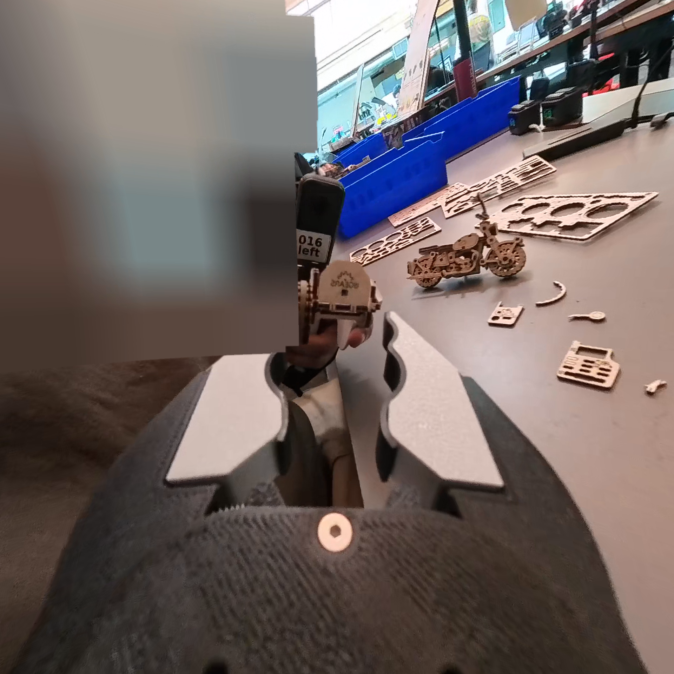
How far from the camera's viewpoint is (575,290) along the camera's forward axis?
0.822ft

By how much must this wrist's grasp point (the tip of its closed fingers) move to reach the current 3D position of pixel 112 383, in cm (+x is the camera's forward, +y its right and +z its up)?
(4.1, -15.4, -4.6)

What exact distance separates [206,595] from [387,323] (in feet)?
0.337

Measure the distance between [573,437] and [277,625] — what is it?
7.73 inches

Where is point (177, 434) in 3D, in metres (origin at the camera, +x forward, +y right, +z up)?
(0.072, -0.040, -0.025)

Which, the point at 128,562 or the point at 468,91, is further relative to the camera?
the point at 468,91

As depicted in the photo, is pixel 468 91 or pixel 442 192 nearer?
pixel 442 192

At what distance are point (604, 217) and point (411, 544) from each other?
41.9 cm

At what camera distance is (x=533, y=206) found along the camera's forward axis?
39.4 cm

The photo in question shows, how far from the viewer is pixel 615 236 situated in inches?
11.02

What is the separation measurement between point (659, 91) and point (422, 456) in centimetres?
86.1

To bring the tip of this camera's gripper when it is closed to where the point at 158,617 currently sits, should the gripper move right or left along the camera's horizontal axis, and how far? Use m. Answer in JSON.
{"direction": "left", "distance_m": 0.026}

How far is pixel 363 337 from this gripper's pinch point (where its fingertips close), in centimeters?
8.7

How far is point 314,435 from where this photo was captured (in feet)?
1.100

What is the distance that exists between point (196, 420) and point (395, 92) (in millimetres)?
5996

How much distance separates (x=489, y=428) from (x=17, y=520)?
20.6 cm

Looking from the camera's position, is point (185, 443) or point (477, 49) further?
point (477, 49)

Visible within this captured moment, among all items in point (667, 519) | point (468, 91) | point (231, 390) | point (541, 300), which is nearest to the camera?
point (231, 390)

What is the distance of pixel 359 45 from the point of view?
179.41 inches

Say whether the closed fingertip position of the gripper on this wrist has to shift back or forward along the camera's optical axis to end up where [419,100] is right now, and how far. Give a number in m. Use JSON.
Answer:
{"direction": "forward", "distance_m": 0.923}

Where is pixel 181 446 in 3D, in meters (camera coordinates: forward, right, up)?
(0.068, -0.038, -0.027)

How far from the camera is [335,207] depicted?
0.904ft

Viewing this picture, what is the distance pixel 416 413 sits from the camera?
7.8 centimetres

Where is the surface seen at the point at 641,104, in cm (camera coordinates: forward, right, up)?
(49.8, 53.7, 40.9)

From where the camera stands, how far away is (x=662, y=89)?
1.670 ft

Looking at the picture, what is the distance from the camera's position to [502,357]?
9.12 inches

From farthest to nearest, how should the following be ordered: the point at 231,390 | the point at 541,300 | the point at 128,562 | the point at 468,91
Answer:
the point at 468,91 > the point at 541,300 > the point at 231,390 > the point at 128,562
